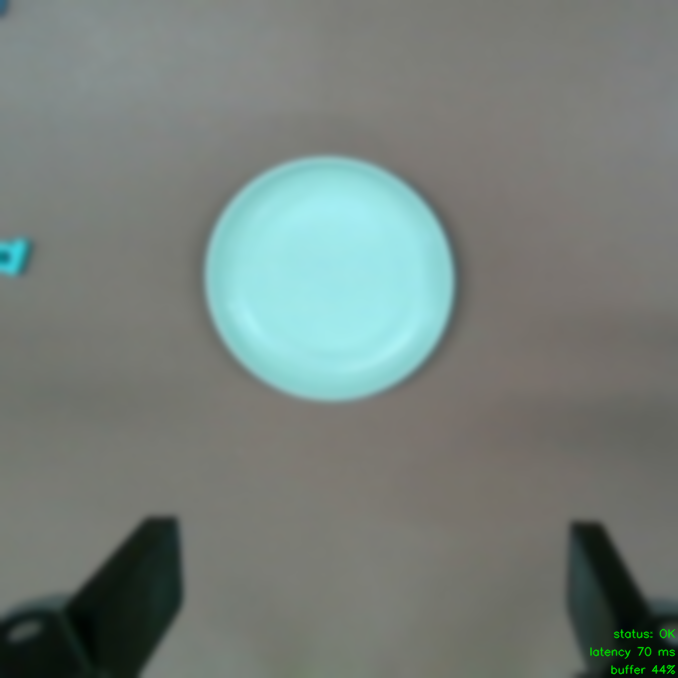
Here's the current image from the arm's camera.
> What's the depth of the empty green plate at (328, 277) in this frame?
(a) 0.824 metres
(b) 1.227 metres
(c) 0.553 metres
(c) 0.553 metres
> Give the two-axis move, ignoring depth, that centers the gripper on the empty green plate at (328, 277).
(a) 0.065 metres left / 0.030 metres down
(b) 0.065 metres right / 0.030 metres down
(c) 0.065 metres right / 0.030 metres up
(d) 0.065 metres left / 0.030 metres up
(d) 0.065 metres left / 0.030 metres up
